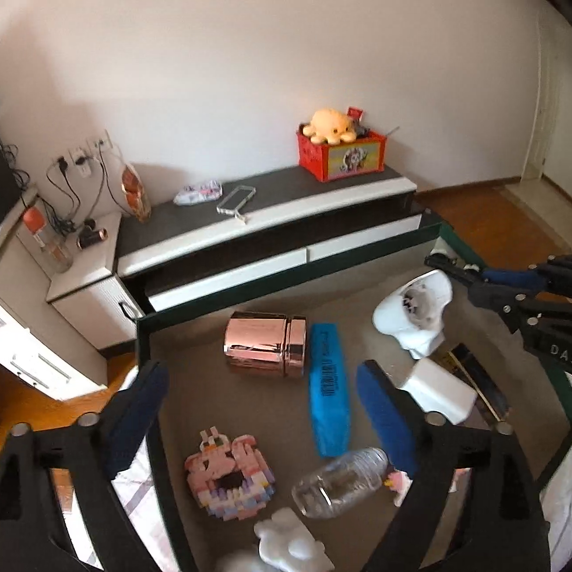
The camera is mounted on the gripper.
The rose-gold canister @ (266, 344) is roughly 5.2 cm across.
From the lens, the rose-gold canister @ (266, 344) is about 17.1 cm away.
